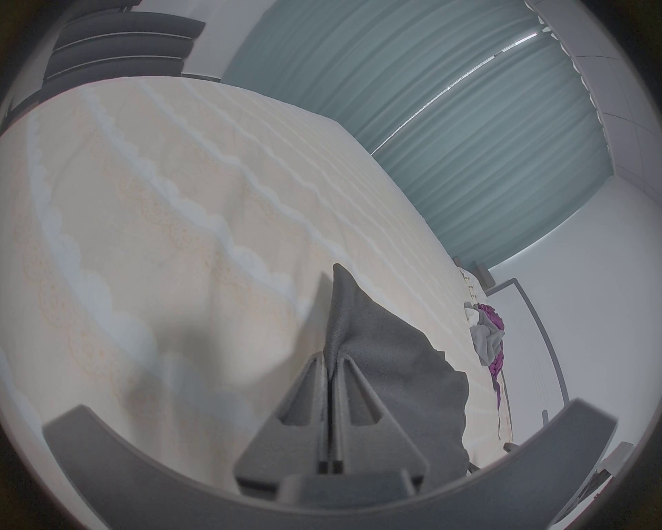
the spot at 427,137/the spot at 207,297 closer to camera: the spot at 207,297
the spot at 449,176 depth (from camera): 48.0 inches
the spot at 443,157/the spot at 201,298 farther from lens: the spot at 443,157
